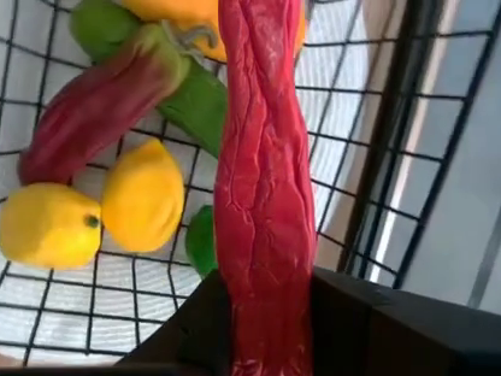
The dark red pepper @ 99,106 to the red chilli @ 264,206, how far? Give it in mm. Answer in JSON. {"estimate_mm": 141}
Width of the dark red pepper @ 99,106 please. Give it in mm. Answer in JSON. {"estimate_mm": 38}
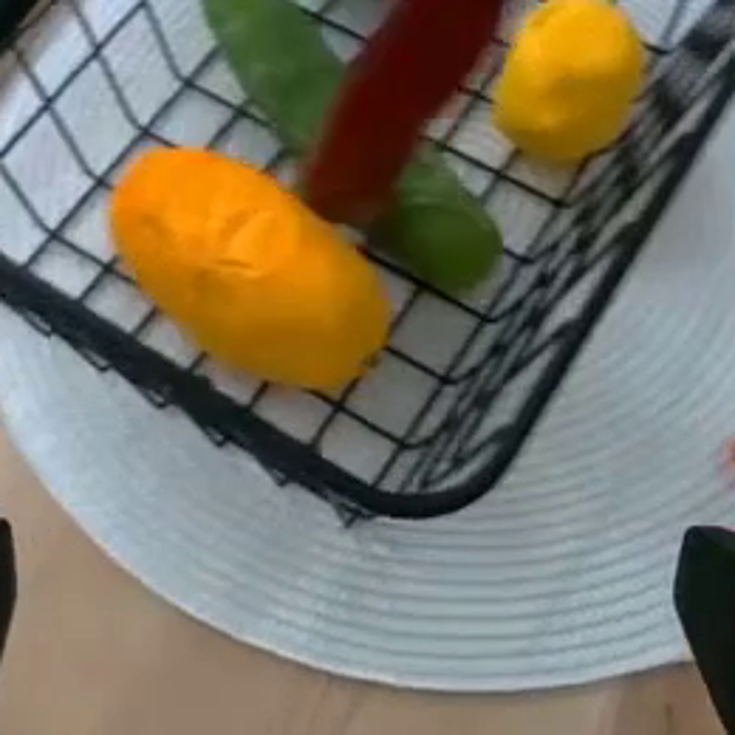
The lemon @ 569,72 to the green cucumber @ 272,49, how far? Give it in mm. Answer in JSON. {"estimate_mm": 105}
Width of the orange mango @ 253,267 please. Give it in mm. Answer in JSON. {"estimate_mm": 57}
